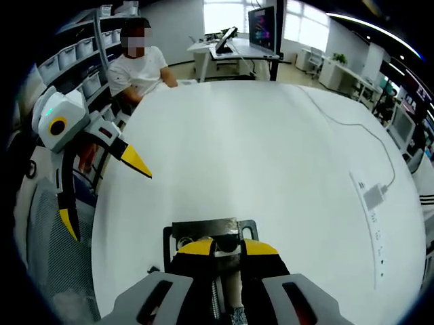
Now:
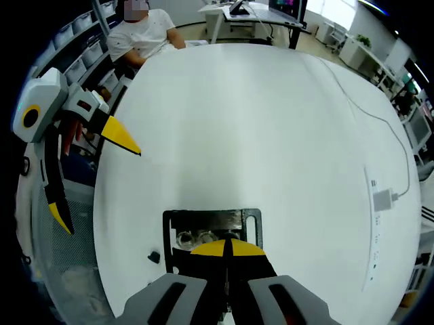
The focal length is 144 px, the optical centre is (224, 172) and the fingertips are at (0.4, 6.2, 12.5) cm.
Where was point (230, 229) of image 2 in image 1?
[229, 234]
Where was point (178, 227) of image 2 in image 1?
[179, 236]
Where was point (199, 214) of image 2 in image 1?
[199, 224]
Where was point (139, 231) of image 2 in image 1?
[138, 248]
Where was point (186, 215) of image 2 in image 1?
[187, 224]
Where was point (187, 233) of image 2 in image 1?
[189, 239]
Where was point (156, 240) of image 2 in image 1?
[156, 257]
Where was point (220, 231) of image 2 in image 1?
[219, 236]
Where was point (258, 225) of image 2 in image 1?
[254, 234]
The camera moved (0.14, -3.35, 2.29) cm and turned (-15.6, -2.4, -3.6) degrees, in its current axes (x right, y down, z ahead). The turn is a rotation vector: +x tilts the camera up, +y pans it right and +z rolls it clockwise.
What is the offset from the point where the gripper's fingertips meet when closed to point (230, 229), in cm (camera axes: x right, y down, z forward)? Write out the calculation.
In image 1: (229, 234)
Lens distortion: small
With the camera's turn undone = (229, 234) rotated by (15.6, 2.4, 3.6) degrees = (232, 192)
Shift in y = 192 − 229 = -37 px
Pixels from centre = 192 − 172 = 20 px
Depth = (focal length × move down − pixels from centre × move ahead) ÷ shift = (144 × (-3.35) − 20 × 2.29) ÷ (-37) = (-482.4 − 45.8) ÷ (-37) = -528.2 ÷ (-37) = 14.3 cm
Right of the camera ≈ 0.7 cm
Down from the camera ≈ 6.1 cm
Offset = (right, down, depth) − fingertips = (0.7, 6.1, 14.3) − (0.4, 6.2, 12.5) = (0.3, -0.1, 1.8) cm
Is that point where the fingertips would close? no
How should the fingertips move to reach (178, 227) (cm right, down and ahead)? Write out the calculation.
In image 1: (179, 236)
Lens distortion: large, but it mostly cancels out here
With the camera's turn undone = (179, 236) rotated by (15.6, 2.4, 3.6) degrees = (186, 190)
Shift in y = 190 − 227 = -37 px
Pixels from centre = 190 − 172 = 18 px
Depth = (focal length × move down − pixels from centre × move ahead) ÷ shift = (144 × (-3.35) − 18 × 2.29) ÷ (-37) = (-482.4 − 41.22) ÷ (-37) = -523.62 ÷ (-37) = 14.2 cm
Right of the camera ≈ -4.9 cm
Down from the camera ≈ 5.9 cm
Offset = (right, down, depth) − fingertips = (-4.9, 5.9, 14.2) − (0.4, 6.2, 12.5) = (-5.3, -0.3, 1.7) cm
Is that point where the fingertips would close? no
